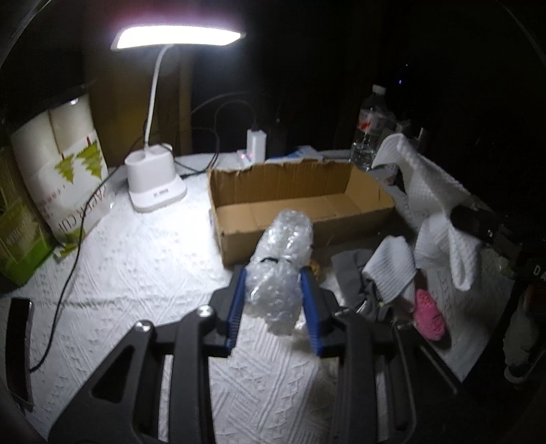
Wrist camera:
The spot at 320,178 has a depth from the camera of 14 inches.
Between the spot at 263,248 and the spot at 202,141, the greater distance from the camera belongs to the spot at 202,141.
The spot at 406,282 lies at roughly 8 inches from the camera.
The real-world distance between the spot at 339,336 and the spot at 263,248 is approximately 3 inches.
